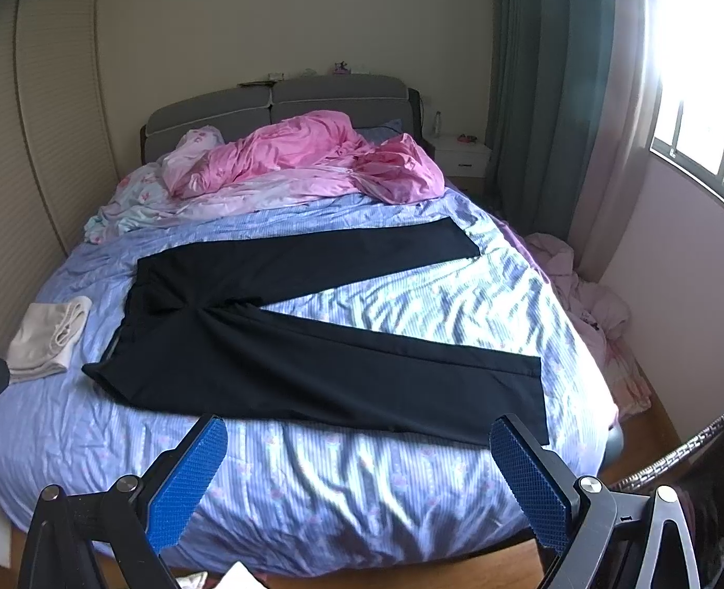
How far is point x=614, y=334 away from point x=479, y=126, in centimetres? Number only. 183
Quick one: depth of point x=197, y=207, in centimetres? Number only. 93
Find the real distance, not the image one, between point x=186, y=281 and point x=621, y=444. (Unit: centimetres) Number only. 118
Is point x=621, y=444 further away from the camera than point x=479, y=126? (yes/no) no
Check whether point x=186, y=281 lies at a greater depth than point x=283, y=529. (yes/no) yes
